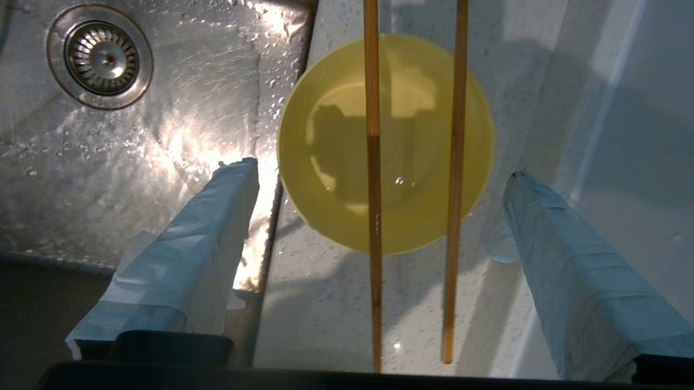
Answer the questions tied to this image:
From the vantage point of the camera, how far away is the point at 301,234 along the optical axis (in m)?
0.250

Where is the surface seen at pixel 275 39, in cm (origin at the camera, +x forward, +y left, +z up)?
(41.8, 8.5, 18.8)

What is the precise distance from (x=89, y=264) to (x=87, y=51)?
26.8 centimetres

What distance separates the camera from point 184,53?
1.363 feet

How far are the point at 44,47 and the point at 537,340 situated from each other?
1.879 ft

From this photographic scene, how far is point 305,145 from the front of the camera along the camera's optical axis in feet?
0.734

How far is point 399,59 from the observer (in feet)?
0.703

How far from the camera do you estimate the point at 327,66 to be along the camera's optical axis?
206 millimetres

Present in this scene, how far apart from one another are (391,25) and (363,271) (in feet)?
0.550

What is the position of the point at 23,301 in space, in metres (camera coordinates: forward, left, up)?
(0.444, 0.410, -0.133)

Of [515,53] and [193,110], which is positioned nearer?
[515,53]

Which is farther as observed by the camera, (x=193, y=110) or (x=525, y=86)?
(x=193, y=110)

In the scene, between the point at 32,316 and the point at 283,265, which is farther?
the point at 32,316

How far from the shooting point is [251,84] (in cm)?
42.7

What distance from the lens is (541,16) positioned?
226 millimetres

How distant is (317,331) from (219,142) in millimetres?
279

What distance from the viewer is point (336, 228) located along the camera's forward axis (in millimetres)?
214

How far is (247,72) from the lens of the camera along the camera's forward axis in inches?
16.72

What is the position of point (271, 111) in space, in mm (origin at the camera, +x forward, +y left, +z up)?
(433, 92, 106)

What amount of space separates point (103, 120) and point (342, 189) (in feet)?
1.186

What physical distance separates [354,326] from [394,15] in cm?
22.0
